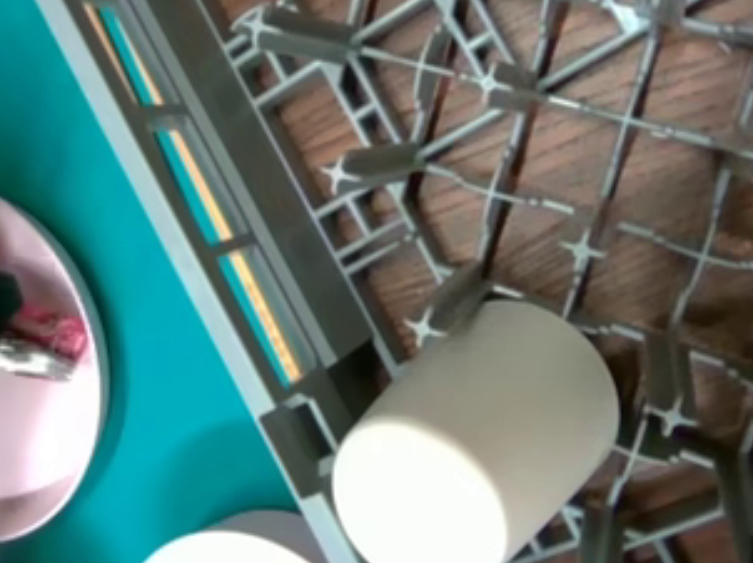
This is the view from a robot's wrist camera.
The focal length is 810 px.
how long is the small white cup @ (477,439) actually, not in the image
Answer in centimeters. No need to be exact. Write numbers in words.

ten centimetres

Is the small white cup @ (477,439) small enough across to fit a 4 centimetres opening?

nope

Guess how far the small white cup @ (477,439) is from the lens. Answer in centimeters. No need to be exact. Write numbers in words.

twenty-three centimetres

